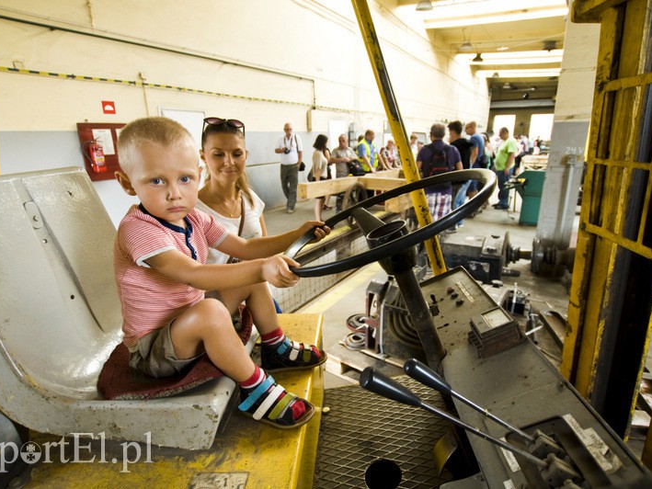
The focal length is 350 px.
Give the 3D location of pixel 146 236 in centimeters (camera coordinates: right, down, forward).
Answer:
(-54, -2, 108)

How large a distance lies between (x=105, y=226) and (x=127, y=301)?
0.52 meters

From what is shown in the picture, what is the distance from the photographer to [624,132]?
112 centimetres

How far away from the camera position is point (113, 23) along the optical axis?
3907 mm

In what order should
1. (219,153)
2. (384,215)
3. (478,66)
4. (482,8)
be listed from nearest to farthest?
(219,153) < (384,215) < (482,8) < (478,66)

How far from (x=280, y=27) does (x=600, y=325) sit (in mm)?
6815

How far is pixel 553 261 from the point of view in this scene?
3799 millimetres

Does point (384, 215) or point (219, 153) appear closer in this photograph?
point (219, 153)

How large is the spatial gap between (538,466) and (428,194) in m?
4.01

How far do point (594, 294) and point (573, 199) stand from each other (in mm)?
3729

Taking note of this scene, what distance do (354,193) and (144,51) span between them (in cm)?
304

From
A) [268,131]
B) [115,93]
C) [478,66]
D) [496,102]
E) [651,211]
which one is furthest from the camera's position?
[496,102]

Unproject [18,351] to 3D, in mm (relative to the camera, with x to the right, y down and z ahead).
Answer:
(-862, 301, 1030)

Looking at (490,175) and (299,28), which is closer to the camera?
(490,175)

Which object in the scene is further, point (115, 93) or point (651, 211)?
point (115, 93)

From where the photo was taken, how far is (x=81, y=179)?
1.47 m

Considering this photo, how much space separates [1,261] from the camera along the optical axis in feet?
3.54

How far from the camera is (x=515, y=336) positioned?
1.16m

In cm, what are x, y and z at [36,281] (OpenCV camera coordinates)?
(-93, 12, 117)

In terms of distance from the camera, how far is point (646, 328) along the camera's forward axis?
1183 mm

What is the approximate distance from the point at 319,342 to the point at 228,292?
0.56m

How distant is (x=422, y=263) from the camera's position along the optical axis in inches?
155

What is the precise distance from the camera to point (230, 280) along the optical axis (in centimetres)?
106
